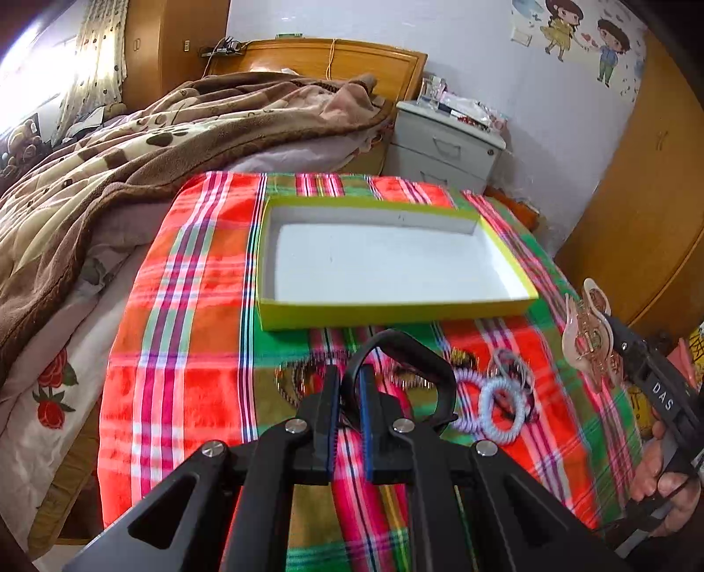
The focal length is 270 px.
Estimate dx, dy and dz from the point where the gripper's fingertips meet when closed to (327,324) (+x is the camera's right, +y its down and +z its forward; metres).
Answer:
(-0.016, -0.018, 0.079)

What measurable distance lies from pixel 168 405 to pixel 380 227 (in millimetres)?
281

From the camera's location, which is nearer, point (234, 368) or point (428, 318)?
point (234, 368)

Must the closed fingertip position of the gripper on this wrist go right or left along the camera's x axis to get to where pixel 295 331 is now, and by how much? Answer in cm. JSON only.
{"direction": "left", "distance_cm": 4.1}

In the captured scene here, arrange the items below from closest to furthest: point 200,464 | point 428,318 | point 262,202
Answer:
1. point 200,464
2. point 428,318
3. point 262,202

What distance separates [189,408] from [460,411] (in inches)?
7.79

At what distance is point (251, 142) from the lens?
0.46 metres

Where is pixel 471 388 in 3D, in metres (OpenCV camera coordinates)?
(0.102, 0.071, 0.199)

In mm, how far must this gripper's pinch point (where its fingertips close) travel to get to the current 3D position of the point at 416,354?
36

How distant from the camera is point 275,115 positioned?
0.52 meters

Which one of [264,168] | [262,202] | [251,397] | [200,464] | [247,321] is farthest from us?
[264,168]

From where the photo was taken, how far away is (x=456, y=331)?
0.774 ft

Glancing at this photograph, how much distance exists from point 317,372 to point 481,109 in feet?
3.90

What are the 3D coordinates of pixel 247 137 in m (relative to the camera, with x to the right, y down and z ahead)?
(-0.216, -0.354, 0.471)

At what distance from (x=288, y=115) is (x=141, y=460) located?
715 millimetres

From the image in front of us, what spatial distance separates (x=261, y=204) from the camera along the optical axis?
1.004 feet

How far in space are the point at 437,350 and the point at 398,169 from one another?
891 mm

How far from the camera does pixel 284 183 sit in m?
0.35

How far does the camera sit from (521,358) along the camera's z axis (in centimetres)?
21.3

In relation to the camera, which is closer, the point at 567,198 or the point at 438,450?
the point at 438,450

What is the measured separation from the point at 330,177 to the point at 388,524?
41.8cm

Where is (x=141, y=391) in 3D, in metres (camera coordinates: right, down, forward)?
(-0.149, 0.064, 0.146)

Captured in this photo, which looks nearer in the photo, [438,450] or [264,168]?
[438,450]

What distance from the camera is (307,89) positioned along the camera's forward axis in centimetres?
82.9

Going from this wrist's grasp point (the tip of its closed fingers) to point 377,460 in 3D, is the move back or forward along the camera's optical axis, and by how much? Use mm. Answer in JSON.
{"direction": "back", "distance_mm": 64}

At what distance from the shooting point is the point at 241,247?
0.26 metres

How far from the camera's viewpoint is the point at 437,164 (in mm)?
842
